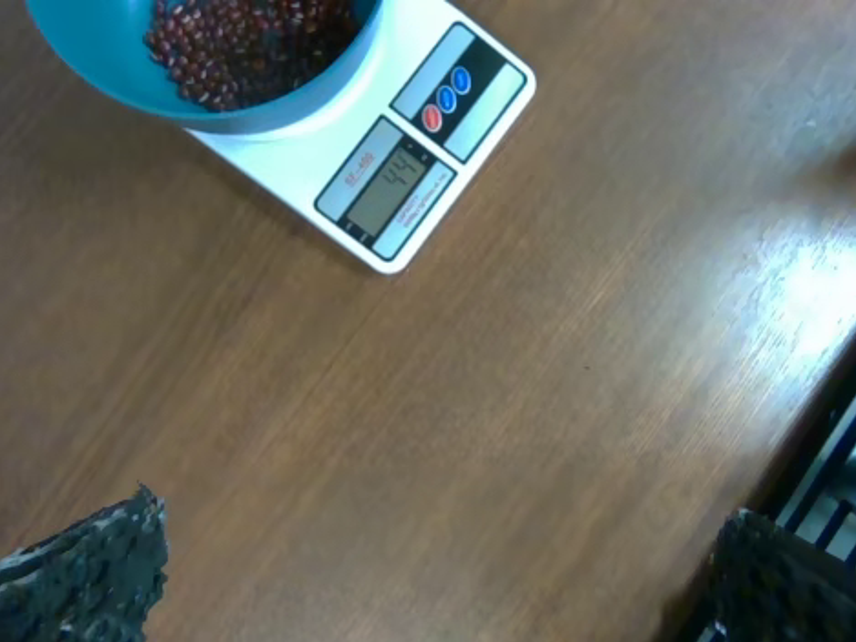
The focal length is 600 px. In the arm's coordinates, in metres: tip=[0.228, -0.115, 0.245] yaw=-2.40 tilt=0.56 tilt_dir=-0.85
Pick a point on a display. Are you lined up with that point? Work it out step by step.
Display: pixel (389, 188)
Going straight down, the gripper lands at: (441, 430)
Error right in the picture ≈ -0.032 m
Error up in the picture ≈ 0.139 m
Picture right, in the arm's axes = (cos(yaw), sin(yaw)) = (cos(-2.40), sin(-2.40)) = (-0.737, -0.675)
Picture up, in the arm's axes = (-sin(yaw), cos(yaw)) = (0.675, -0.737)
Move = error right × picture right + error up × picture up = -0.032 × (-0.737, -0.675) + 0.139 × (0.675, -0.737) = (0.117, -0.081) m
Goal = tip + move = (0.228, -0.115) + (0.117, -0.081) = (0.345, -0.196) m
Length of the move = √(0.117² + (-0.081)²) = 0.142 m
Lined up (within 0.02 m)? 0.142 ≥ 0.02, so no
